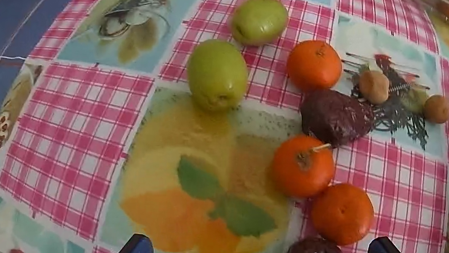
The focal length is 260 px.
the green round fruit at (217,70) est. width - 3.6 cm
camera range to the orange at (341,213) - 12.9 cm
